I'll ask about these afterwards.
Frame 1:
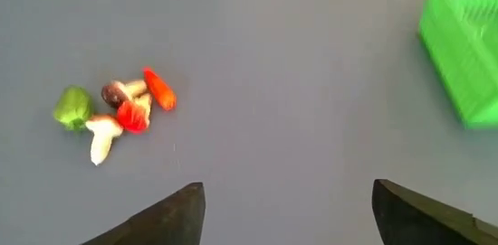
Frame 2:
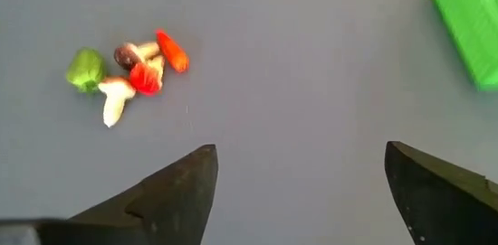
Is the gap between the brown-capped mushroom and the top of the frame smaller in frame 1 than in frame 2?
no
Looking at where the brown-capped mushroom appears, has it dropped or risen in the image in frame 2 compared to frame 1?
risen
